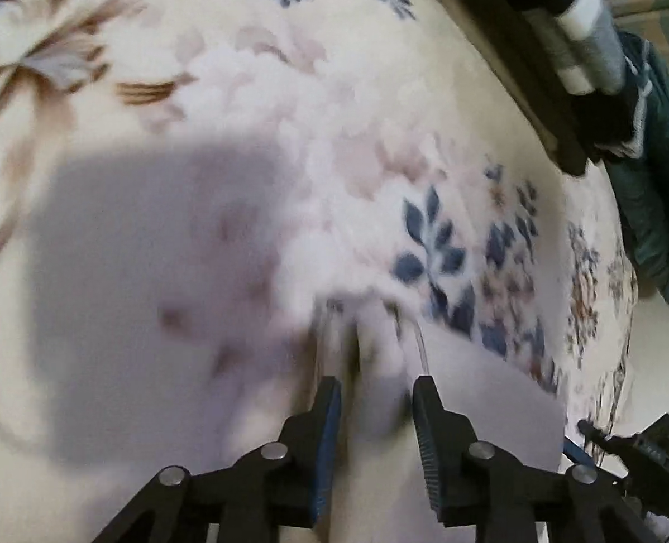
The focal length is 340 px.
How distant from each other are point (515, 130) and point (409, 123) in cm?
17.9

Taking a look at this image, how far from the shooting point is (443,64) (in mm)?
239

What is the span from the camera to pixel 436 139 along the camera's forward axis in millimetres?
229

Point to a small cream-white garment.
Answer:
(488,391)

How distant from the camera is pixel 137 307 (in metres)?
0.12

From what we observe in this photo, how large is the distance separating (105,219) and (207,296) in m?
0.06

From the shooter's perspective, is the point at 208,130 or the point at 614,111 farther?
the point at 614,111

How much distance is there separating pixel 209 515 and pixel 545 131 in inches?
17.81

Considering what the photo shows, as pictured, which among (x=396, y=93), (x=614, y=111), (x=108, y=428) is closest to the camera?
(x=108, y=428)

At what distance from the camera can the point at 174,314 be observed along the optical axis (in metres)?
0.13

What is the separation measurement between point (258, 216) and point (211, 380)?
0.07 metres

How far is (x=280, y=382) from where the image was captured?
0.510ft

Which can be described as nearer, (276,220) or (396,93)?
(276,220)

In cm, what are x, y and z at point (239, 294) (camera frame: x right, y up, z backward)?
(-4.2, -1.0, -14.6)

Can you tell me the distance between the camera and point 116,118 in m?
0.11

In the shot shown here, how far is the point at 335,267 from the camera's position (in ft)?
0.58

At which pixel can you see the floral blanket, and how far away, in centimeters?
(202,151), 13.4 centimeters

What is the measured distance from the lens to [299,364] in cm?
16.2

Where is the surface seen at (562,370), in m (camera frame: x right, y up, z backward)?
(0.313, -0.135, -0.383)
